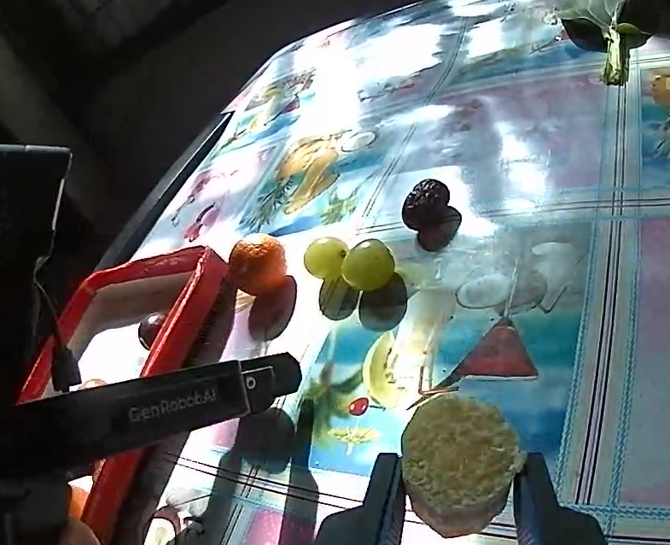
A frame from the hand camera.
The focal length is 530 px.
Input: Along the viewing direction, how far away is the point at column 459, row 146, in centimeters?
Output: The range from the camera to the point at column 459, row 146 is 31.2 centimeters.
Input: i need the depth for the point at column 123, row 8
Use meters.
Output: In camera coordinates, the point at column 123, row 8 has a depth of 1.786 meters.
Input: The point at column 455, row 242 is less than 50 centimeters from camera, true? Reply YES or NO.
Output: YES
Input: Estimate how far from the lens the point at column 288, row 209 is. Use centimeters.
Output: The distance between the lens and the point at column 288, row 209 is 37.8 centimeters.
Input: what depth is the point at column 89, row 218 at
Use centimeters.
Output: The point at column 89, row 218 lies at roughly 185.2 centimeters from the camera.
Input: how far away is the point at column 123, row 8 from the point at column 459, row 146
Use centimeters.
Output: The direct distance between the point at column 459, row 146 and the point at column 123, row 8 works out to 200.8 centimeters.
